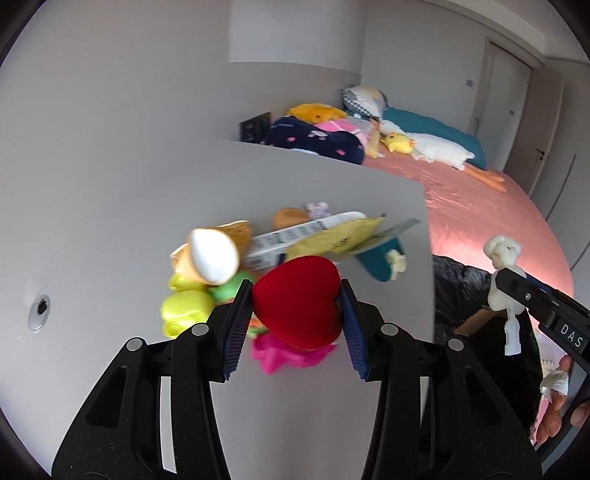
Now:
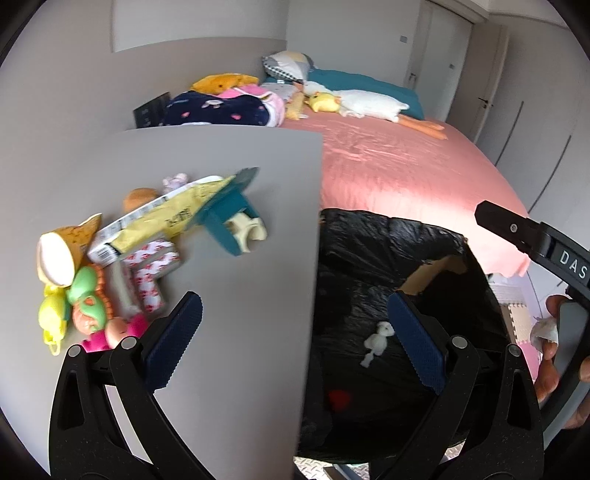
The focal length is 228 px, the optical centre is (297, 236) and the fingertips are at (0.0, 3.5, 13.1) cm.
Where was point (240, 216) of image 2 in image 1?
[394, 251]
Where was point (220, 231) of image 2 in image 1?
[372, 259]
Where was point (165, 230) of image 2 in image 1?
[329, 251]
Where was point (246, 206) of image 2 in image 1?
[396, 245]
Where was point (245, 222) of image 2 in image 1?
[397, 257]
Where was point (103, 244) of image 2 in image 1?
[262, 252]
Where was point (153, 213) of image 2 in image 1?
[322, 236]
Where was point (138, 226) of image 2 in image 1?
[309, 243]
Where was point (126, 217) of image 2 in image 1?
[282, 232]
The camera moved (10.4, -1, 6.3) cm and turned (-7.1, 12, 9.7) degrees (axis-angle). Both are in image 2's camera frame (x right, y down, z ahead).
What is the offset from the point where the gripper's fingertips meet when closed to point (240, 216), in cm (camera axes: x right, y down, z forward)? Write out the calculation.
In image 1: (394, 251)
Lens distortion: too large to triangulate
Depth by eye ≈ 19.1 cm
Right of the camera ≈ -4.9 cm
Down from the camera ≈ -1.8 cm
From the fingertips = (right, down, depth) − fingertips = (-4.9, -1.8, 19.1) − (0.0, 3.5, 13.1) = (-4.9, -5.3, 6.0) cm
Would the fingertips close on that exact spot? no
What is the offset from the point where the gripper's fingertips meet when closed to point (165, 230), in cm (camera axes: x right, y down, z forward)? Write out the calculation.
In image 1: (329, 251)
Lens distortion: too large to triangulate
Depth by eye ≈ 18.6 cm
Right of the camera ≈ -12.2 cm
Down from the camera ≈ -0.6 cm
From the fingertips = (right, down, depth) − fingertips = (-12.2, -0.6, 18.6) − (0.0, 3.5, 13.1) = (-12.2, -4.1, 5.5) cm
Would the fingertips close on that exact spot? no
